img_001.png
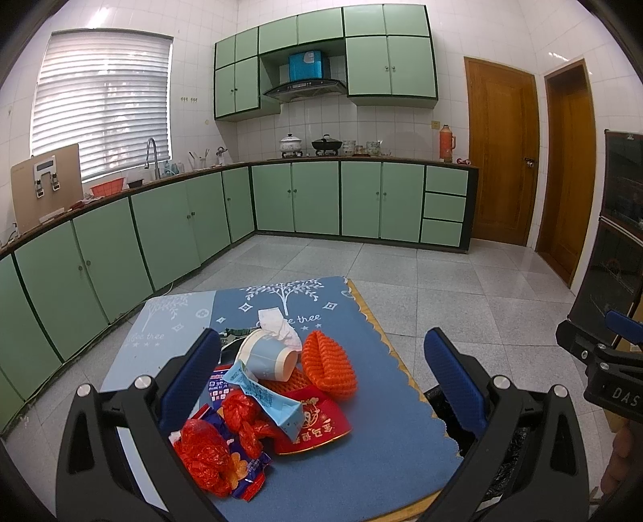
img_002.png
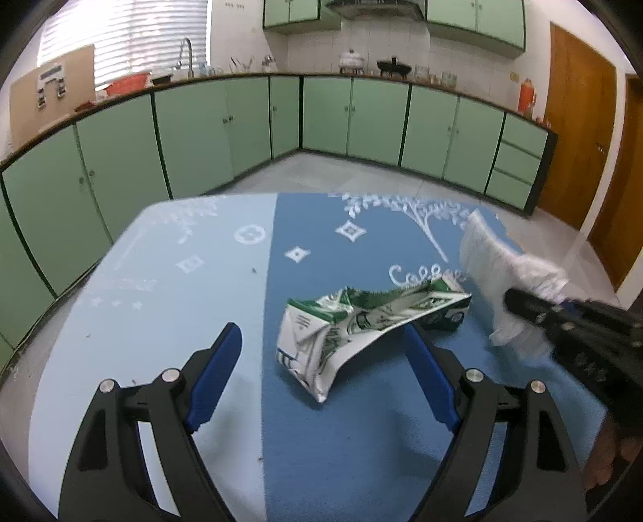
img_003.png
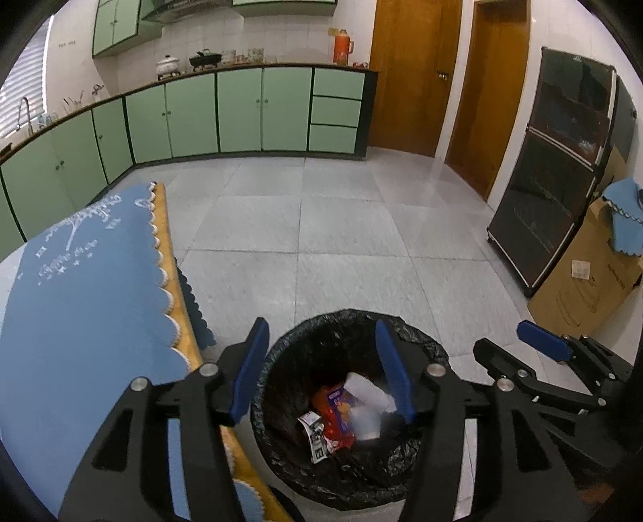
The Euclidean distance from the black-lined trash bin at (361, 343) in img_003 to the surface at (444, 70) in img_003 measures 273.0cm.
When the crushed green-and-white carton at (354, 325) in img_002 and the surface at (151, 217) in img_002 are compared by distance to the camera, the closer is the crushed green-and-white carton at (354, 325) in img_002.
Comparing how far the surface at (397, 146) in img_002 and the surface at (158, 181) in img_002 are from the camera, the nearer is the surface at (158, 181) in img_002.
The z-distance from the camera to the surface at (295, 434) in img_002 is 11.3cm.
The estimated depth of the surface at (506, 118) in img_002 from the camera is 116.7cm.
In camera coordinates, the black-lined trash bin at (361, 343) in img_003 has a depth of 46.5cm.
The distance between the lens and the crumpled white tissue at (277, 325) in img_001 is 41.7cm.
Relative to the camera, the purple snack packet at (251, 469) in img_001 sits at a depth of 20.1cm.
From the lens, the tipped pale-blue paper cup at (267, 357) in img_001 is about 31.8cm away.
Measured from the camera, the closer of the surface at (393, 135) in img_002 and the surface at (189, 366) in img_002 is the surface at (189, 366) in img_002.
